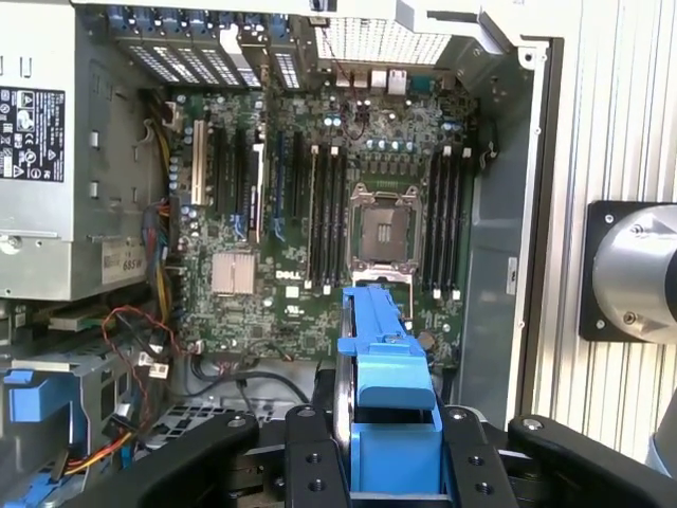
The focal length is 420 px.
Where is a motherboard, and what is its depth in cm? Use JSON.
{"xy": [318, 234], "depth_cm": 45.0}
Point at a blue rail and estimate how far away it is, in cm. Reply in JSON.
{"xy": [387, 364], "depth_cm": 11.1}
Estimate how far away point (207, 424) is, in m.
0.106
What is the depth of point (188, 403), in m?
0.481
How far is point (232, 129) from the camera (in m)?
0.445
